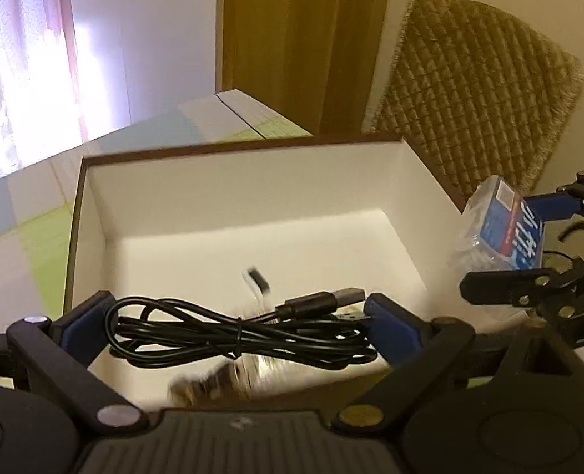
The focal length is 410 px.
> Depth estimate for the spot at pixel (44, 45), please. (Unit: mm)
In this image, the depth of the spot at pixel (44, 45) is roughly 1065 millimeters.
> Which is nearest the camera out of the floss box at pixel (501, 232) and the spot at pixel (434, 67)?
Comparing the floss box at pixel (501, 232) with the spot at pixel (434, 67), the nearer to the camera is the floss box at pixel (501, 232).
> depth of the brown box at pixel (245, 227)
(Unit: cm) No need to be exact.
From the lens, the brown box at pixel (245, 227) is about 47 centimeters away.
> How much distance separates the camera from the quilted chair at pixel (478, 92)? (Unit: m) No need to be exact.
From the lens, the quilted chair at pixel (478, 92) is about 0.78 meters away.
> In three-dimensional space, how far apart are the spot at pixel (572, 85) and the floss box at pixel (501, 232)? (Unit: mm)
Measured in 3D, the distance from the spot at pixel (572, 85) to the floss box at pixel (501, 232) is 654 millimeters.
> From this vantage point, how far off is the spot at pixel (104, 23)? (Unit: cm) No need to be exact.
Looking through the camera, the spot at pixel (104, 23) is about 91 centimeters away.
